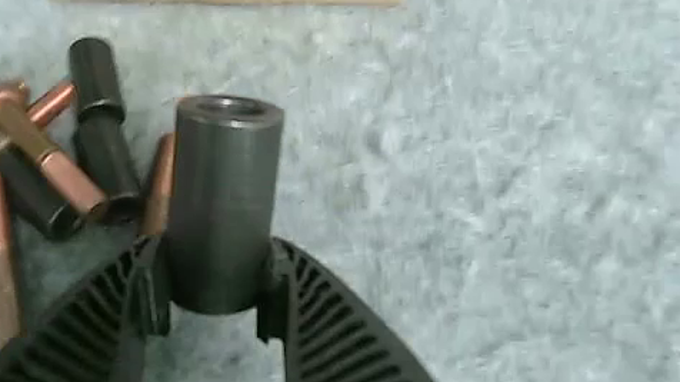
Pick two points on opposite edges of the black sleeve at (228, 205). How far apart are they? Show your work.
True size ≈ 1.8 cm
Edges: (171, 200), (274, 209)
Apparent size = √((274 - 171)² + (209 - 200)²) = 103 px
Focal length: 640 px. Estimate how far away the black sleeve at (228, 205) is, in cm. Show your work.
Distance = focal length × true size / apparent size = 640 × 1.8 / 103 = 11.2 cm
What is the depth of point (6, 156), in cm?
22.3
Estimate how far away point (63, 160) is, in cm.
20.9
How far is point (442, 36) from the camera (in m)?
0.249
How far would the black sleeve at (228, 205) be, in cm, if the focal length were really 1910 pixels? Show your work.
Distance = focal length × true size / apparent size = 1910 × 1.8 / 103 = 33.4 cm
